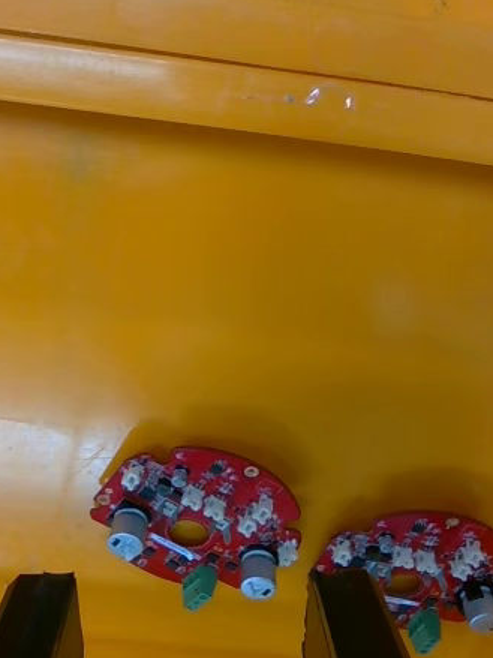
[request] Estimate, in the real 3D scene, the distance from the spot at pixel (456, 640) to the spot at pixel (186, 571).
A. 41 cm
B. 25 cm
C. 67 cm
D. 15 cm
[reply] D
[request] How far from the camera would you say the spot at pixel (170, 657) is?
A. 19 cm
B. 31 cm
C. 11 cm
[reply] B
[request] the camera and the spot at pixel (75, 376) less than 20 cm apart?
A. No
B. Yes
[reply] A
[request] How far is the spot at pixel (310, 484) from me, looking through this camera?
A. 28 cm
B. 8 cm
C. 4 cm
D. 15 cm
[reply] A
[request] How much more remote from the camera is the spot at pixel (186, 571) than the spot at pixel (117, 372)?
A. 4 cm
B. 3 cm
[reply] A
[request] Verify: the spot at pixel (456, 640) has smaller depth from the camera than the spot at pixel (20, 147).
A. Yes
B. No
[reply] B
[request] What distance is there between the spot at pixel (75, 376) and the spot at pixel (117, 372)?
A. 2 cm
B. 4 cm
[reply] A
